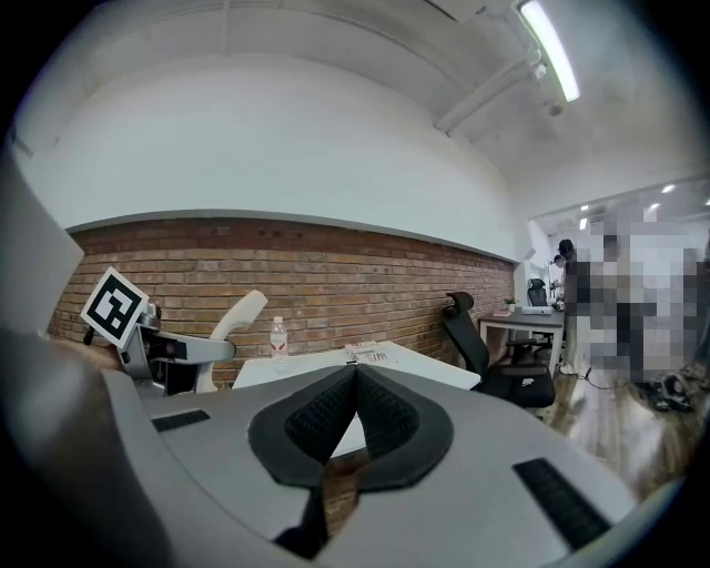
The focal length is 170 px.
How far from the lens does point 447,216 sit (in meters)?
1.165

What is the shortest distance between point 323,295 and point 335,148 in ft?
2.792

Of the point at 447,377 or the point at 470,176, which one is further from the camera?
the point at 470,176

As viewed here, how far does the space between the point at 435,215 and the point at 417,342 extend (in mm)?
923

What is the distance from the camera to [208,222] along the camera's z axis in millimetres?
654

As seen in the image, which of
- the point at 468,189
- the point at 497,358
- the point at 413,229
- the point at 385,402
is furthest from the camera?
the point at 497,358

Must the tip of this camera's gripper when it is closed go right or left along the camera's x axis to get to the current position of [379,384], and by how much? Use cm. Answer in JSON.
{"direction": "right", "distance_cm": 1.9}

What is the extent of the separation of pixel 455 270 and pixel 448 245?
0.237m

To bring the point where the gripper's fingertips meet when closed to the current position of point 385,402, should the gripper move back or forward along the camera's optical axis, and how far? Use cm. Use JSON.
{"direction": "back", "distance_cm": 3.2}

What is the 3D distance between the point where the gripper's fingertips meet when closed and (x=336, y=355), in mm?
781

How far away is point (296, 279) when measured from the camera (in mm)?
831

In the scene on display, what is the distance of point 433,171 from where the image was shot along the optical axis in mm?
1159

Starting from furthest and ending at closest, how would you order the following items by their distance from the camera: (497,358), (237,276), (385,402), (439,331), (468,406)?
(497,358)
(439,331)
(237,276)
(385,402)
(468,406)

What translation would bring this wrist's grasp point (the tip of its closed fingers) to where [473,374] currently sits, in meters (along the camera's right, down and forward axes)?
(0.435, 0.287, 0.392)

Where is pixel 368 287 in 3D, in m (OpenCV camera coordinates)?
(0.073, 0.035, 0.997)

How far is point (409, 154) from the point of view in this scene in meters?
1.068

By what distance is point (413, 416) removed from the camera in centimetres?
5.6

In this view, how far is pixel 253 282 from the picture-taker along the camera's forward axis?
0.741m

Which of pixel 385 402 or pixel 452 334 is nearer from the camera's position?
pixel 385 402

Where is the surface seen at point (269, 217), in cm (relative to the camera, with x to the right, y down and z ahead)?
(-42.1, -30.8, 72.4)

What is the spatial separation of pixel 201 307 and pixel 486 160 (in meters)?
3.542

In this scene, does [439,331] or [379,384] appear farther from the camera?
[439,331]

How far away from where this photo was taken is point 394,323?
41.51 inches

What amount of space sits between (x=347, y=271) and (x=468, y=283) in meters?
1.247

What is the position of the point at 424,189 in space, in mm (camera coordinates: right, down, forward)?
(492, -677, 1081)

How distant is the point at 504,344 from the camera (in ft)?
6.025

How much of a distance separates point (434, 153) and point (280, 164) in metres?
1.330
